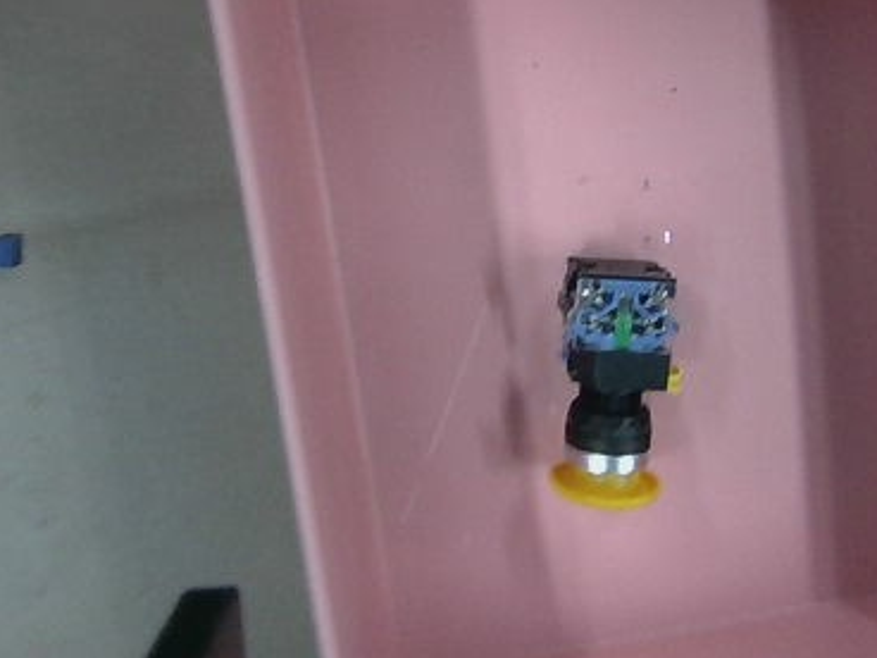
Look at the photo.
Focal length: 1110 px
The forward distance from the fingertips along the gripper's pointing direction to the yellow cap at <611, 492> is 7.7 inches.
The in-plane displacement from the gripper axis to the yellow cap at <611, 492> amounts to 1.0 inches to the right and 2.2 inches down.
